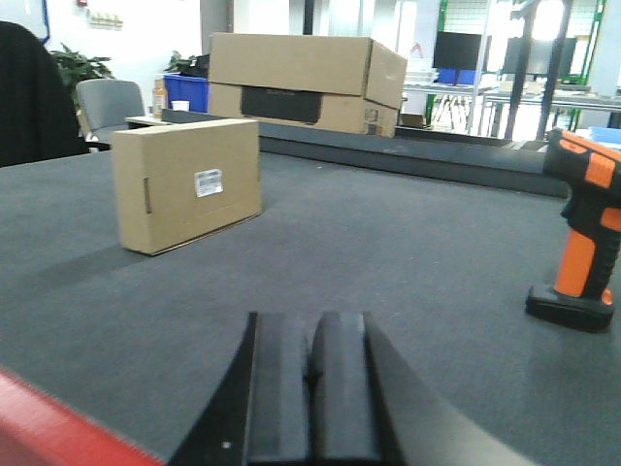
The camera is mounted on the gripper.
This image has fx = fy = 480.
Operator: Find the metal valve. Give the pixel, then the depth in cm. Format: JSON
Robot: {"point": null, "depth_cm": null}
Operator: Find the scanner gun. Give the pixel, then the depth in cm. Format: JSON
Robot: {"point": [582, 234], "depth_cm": 45.7}
